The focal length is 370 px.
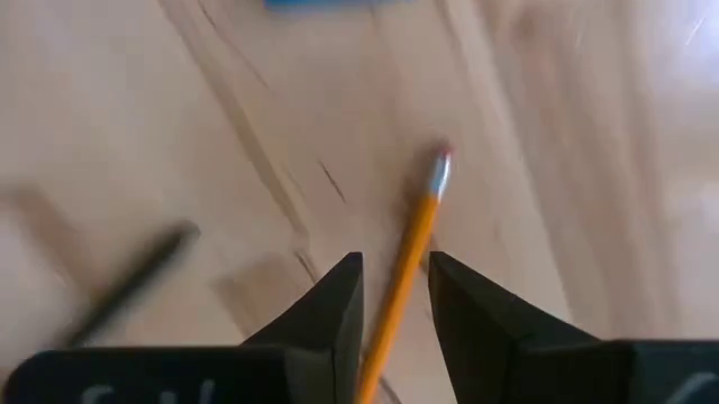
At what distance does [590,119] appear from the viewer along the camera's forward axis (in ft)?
0.468

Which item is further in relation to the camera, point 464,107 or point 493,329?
point 464,107

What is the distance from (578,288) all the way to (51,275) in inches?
8.39

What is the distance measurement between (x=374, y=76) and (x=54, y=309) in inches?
5.65

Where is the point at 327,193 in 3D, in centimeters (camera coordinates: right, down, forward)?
(-1.5, -0.4, 13.5)

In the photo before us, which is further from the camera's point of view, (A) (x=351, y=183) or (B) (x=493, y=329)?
(A) (x=351, y=183)

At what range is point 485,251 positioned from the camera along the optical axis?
15.3cm

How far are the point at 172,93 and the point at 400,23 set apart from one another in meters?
0.079

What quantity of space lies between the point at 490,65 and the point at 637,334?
0.508 ft

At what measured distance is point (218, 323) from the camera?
14.4 cm

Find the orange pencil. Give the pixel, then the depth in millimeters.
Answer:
(410, 240), 146 millimeters

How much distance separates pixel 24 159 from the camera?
116 mm

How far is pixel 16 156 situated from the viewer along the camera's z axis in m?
0.116

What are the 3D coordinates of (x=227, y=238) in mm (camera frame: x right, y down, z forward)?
(-52, 13, 134)

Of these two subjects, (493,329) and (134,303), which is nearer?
(493,329)

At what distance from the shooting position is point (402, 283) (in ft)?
0.492

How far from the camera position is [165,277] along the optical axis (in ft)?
0.442

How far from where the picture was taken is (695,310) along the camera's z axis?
181mm
